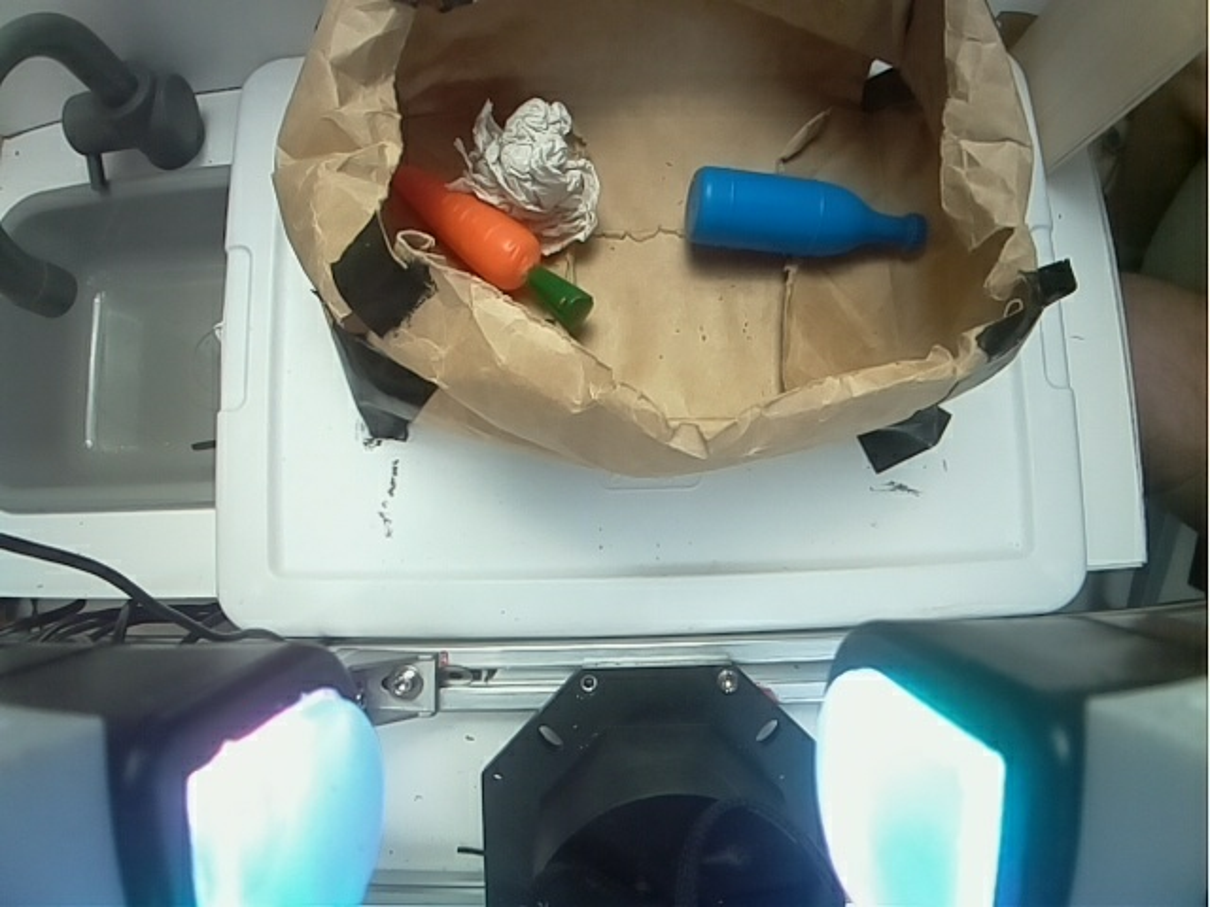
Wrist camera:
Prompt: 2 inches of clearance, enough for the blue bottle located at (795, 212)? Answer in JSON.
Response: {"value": true}

